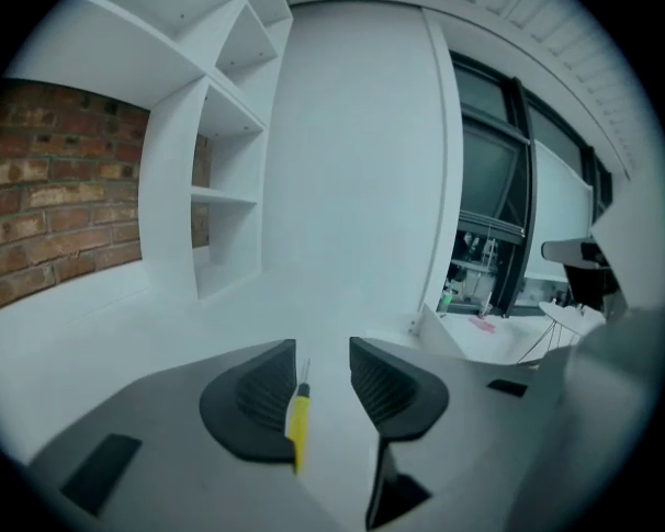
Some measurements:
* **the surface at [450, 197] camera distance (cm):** 68.9
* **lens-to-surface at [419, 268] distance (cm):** 80.6
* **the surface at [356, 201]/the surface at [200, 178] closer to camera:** surface at [200, 178]
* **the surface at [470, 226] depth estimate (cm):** 95.8
